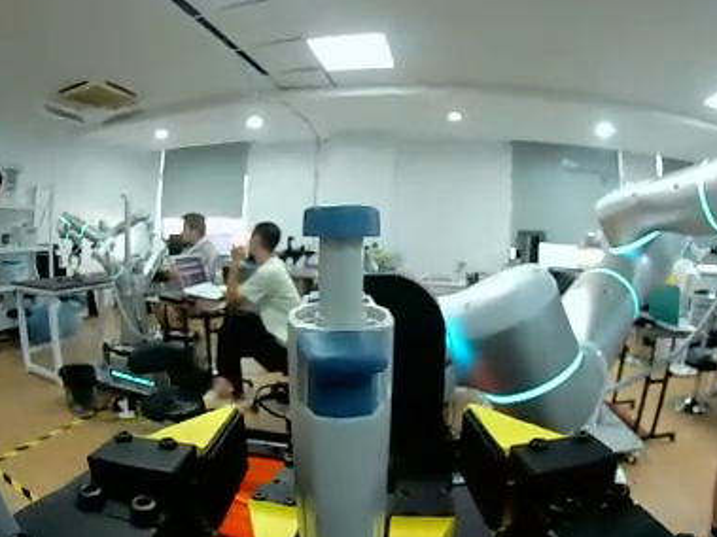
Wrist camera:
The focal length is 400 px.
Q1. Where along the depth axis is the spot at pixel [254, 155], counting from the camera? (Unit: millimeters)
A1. 5368 millimeters

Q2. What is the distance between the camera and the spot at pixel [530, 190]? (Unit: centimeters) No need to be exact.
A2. 498 centimeters

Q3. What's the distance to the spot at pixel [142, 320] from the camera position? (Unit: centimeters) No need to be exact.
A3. 265 centimeters

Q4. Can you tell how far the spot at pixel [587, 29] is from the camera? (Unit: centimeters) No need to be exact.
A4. 207 centimeters

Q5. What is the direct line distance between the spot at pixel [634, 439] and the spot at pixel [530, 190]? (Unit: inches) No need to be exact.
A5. 154 inches

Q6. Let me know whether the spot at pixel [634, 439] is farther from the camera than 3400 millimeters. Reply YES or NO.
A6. NO

